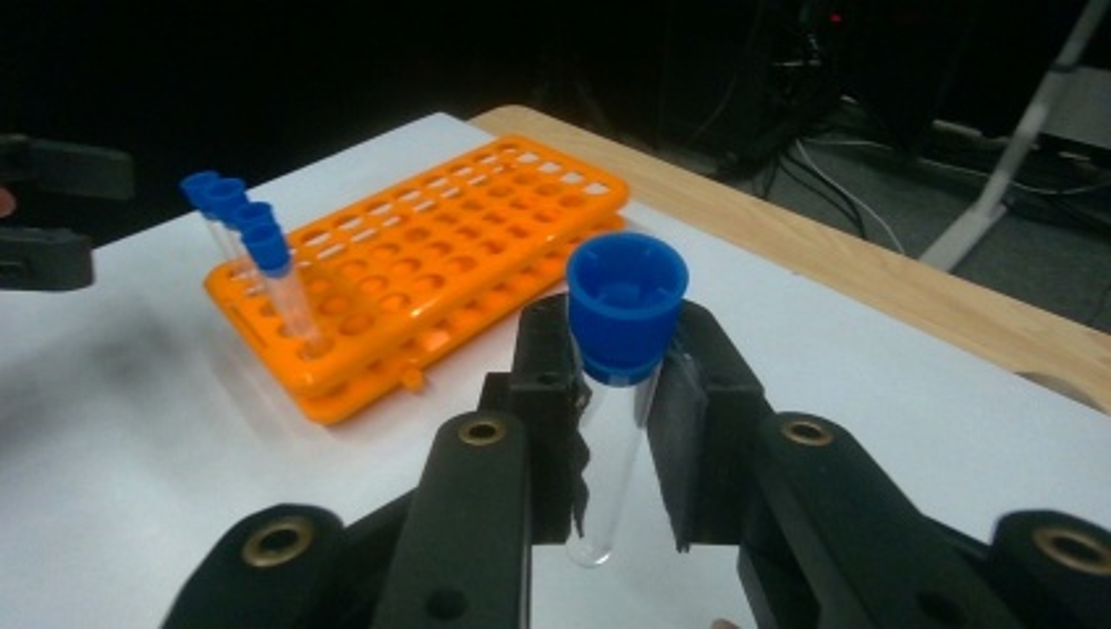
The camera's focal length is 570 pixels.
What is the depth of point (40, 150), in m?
0.284
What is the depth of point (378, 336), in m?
0.283
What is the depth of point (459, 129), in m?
0.562
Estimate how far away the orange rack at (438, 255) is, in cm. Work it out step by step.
True size ≈ 24.0 cm
Edge pixels: (258, 355), (626, 183)
Apparent size = √((626 − 258)² + (355 − 183)²) = 406 px
Distance = focal length × true size / apparent size = 570 × 24.0 / 406 = 33.7 cm
